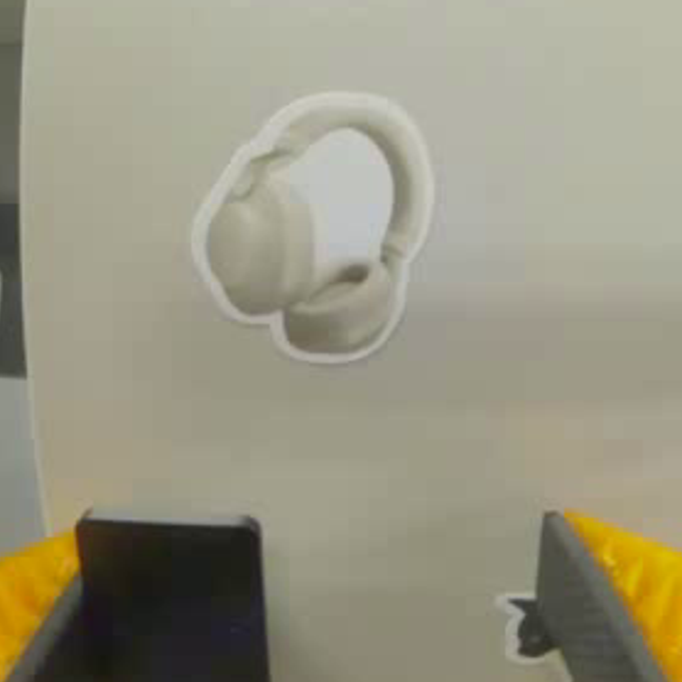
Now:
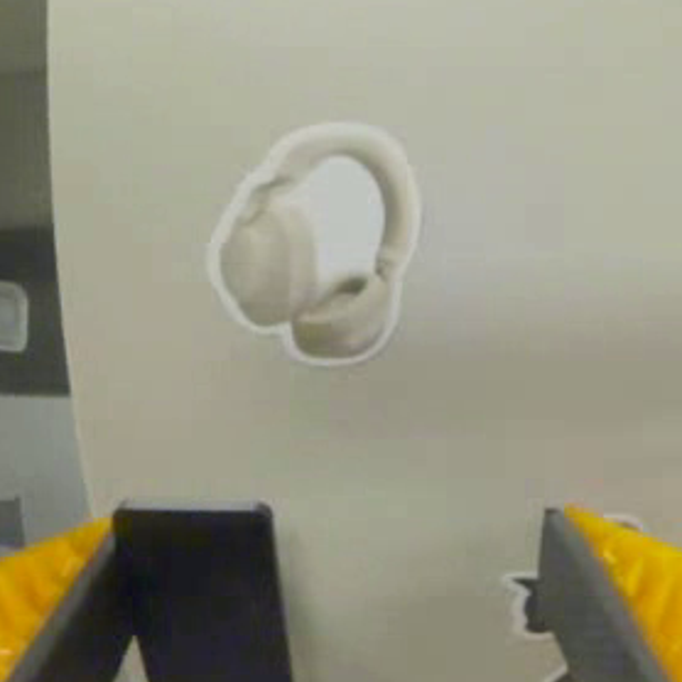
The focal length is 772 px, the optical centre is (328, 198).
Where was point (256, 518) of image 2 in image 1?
[243, 533]
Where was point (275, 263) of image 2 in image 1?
[269, 246]
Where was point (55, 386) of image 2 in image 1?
[17, 367]
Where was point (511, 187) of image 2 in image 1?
[516, 178]
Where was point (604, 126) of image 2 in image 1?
[617, 118]
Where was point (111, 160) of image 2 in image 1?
[92, 128]
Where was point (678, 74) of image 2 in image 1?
out of view
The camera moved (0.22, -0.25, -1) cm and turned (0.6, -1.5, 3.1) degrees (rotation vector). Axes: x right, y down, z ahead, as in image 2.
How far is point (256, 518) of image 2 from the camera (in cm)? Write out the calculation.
Same point in image 1: (243, 533)
Lens distortion: too large to triangulate
Depth ≈ 14.0 cm
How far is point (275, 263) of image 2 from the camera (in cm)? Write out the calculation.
Same point in image 1: (269, 246)
Lens distortion: too large to triangulate
Depth ≈ 15.1 cm
